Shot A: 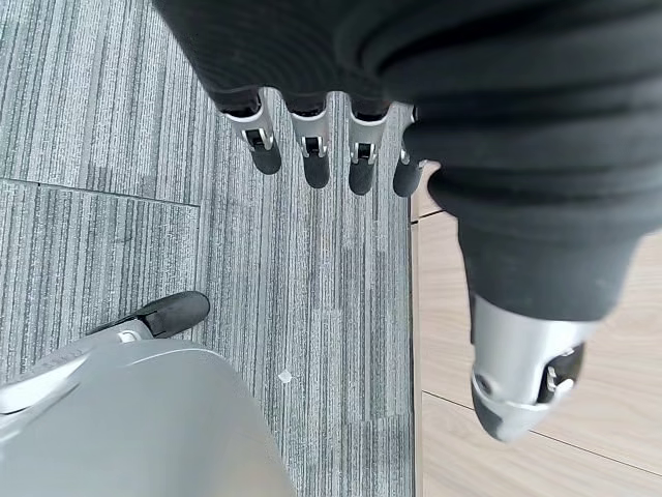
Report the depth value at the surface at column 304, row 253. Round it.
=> Maybe 0.69m.
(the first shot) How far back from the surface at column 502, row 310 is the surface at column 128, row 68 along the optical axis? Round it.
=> The surface at column 128, row 68 is 0.51m farther back.
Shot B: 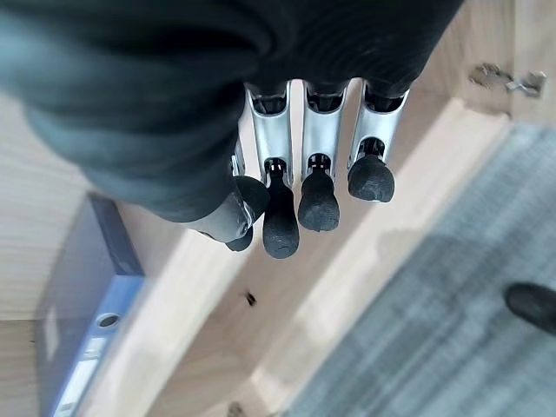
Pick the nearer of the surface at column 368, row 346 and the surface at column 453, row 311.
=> The surface at column 453, row 311 is the nearer one.
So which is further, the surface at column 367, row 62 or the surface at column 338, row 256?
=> The surface at column 338, row 256 is further away.
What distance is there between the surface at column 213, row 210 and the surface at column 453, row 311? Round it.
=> That's roughly 0.60m.
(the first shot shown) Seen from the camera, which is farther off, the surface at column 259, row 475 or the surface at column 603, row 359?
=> The surface at column 603, row 359 sits farther back.
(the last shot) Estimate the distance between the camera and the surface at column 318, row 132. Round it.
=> The depth is 0.13m.
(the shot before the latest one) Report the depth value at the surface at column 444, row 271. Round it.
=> The surface at column 444, row 271 sits about 0.73m away.
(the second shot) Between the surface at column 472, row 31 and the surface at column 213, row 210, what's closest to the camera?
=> The surface at column 213, row 210 is closer to the camera.
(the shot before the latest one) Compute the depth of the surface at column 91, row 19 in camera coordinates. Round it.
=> 0.56m from the camera.
